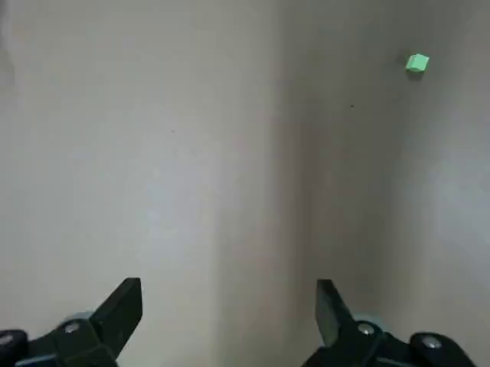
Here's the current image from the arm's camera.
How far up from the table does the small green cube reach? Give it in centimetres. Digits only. 1.8
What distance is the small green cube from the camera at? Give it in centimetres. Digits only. 45.9
